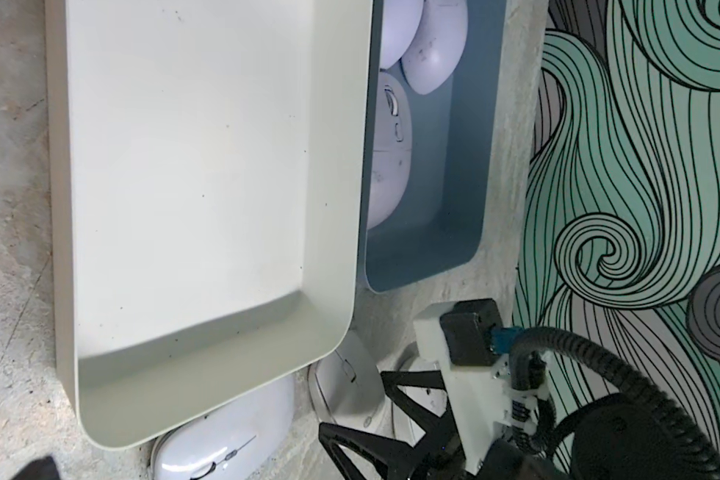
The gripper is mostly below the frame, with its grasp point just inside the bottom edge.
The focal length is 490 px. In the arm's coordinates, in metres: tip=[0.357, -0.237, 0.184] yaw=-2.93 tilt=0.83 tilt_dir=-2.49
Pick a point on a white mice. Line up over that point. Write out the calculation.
White mice: pixel (439, 41)
Where the gripper would land: (10, 275)
Error right in the picture: about 0.297 m
Error up in the picture: about 0.117 m
Picture right, in the arm's axes = (cos(yaw), sin(yaw)) = (cos(-2.93), sin(-2.93)) = (-0.978, -0.210)
Picture up, in the arm's axes = (-sin(yaw), cos(yaw)) = (0.210, -0.978)
Move = error right * picture right + error up * picture up = 0.297 * (-0.978, -0.210) + 0.117 * (0.210, -0.978) = (-0.266, -0.177) m
Goal = tip + move = (0.357, -0.237) + (-0.266, -0.177) = (0.091, -0.414) m
Distance to move = sqrt((-0.266)^2 + (-0.177)^2) = 0.320 m
Lined up before moving (within 0.02 m)? 0.320 >= 0.02, so no
